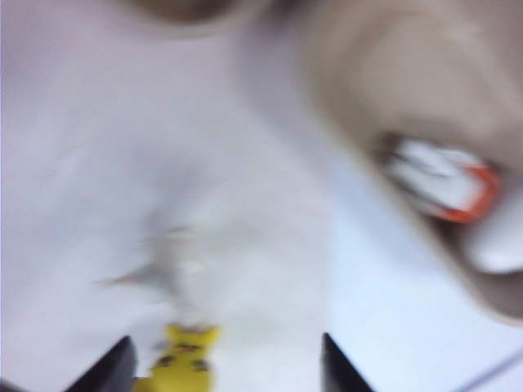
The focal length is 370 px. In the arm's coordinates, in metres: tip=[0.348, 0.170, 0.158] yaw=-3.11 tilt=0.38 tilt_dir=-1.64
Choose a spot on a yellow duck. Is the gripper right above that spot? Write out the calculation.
Yellow duck: at (181, 371)
Where the gripper would land: (245, 223)
Error right in the image ≈ -0.031 m
Error up in the image ≈ -0.066 m
Image right, in the arm's axes = (cos(yaw), sin(yaw)) = (cos(-3.11), sin(-3.11)) = (-1.000, -0.032)
Image up, in the arm's axes = (-sin(yaw), cos(yaw)) = (0.032, -1.000)
Move = error right × image right + error up × image up = -0.031 × (-1.000, -0.032) + (-0.066) × (0.032, -1.000) = (0.029, 0.067) m
New position = tip + move = (0.348, 0.170) + (0.029, 0.067) = (0.377, 0.237) m
Distance to move = √(0.029² + 0.067²) = 0.073 m
Lined up (within 0.02 m)? 0.073 ≥ 0.02, so no
